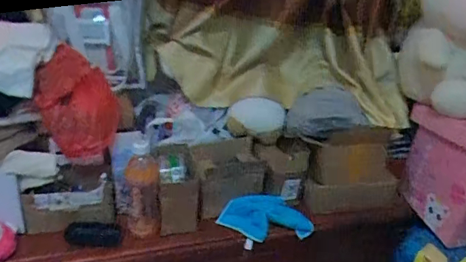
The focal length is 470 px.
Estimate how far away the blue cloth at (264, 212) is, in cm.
107.2
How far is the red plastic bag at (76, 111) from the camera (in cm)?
100.4
